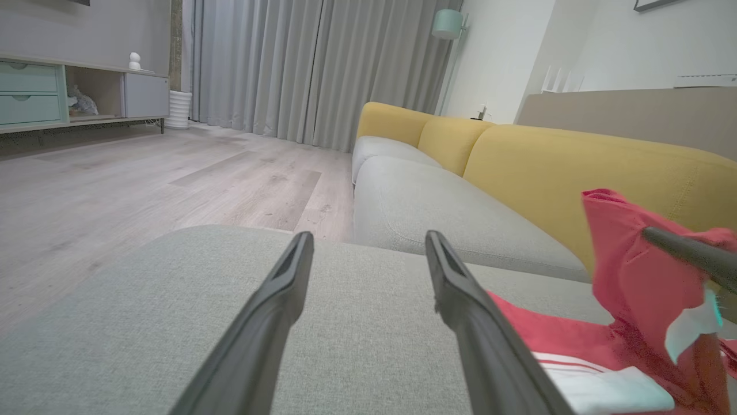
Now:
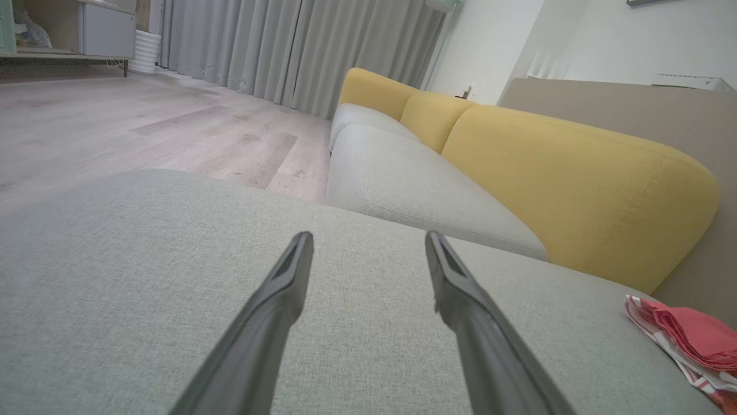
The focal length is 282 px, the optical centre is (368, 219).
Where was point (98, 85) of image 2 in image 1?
[140, 143]
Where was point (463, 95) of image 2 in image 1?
[478, 117]
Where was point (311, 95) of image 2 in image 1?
[330, 132]
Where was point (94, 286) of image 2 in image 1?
[167, 348]
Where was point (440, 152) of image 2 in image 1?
[462, 175]
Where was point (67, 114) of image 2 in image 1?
[114, 173]
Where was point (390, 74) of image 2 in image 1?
[404, 104]
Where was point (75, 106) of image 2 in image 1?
[120, 165]
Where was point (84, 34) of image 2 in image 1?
[126, 99]
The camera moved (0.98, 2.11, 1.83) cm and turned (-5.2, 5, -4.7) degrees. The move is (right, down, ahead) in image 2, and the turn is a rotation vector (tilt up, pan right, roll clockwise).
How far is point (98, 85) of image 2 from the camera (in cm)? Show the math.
Match in image 1: (140, 143)
Lens distortion: too large to triangulate
Estimated depth ~ 178.6 cm
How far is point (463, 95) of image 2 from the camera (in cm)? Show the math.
Match in image 1: (478, 117)
Lens distortion: small
Corrected for the turn = (478, 117) rotated by (5.2, -5, 4.7) degrees = (463, 99)
Parallax in y = 99 - 95 = 4 px, too small to triangulate
Estimated depth ~ 226.5 cm
